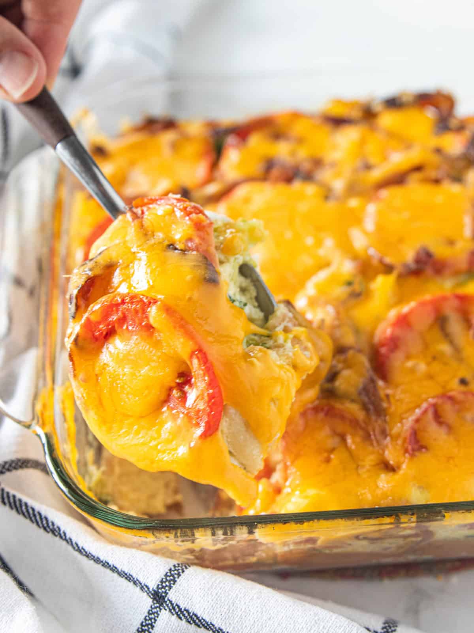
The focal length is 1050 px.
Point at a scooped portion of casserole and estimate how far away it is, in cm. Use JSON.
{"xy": [185, 347], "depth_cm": 38.3}
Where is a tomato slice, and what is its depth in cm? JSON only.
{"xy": [185, 343], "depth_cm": 38.3}
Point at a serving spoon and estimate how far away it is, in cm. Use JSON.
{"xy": [95, 177], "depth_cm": 46.1}
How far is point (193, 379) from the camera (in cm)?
38.5
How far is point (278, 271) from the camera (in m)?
0.507
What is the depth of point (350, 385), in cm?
45.7
